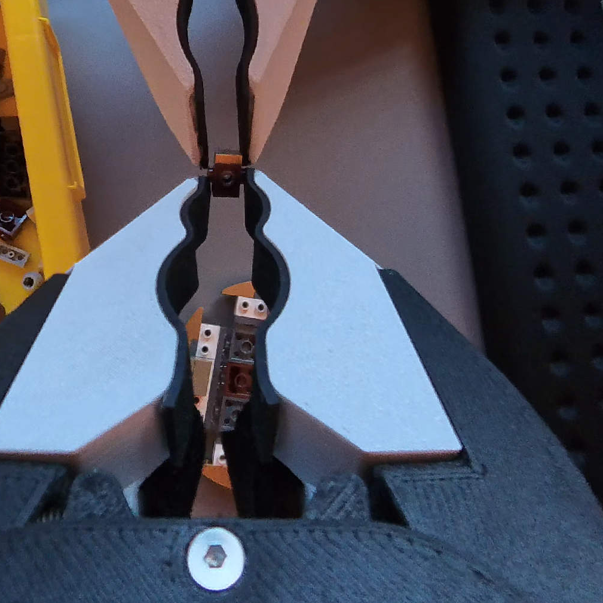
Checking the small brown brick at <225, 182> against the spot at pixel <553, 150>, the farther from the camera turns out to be the spot at pixel <553, 150>.
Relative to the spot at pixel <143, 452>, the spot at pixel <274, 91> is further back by 5.6 centimeters.
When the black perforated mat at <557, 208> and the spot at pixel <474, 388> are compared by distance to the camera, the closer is the spot at pixel <474, 388>.
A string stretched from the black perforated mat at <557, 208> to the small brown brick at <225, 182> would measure 20.7 centimeters.
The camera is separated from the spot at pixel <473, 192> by 27.4 centimeters.
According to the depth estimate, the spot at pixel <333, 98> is 26.4 centimeters from the camera.
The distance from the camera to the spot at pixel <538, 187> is 27.1 centimeters.
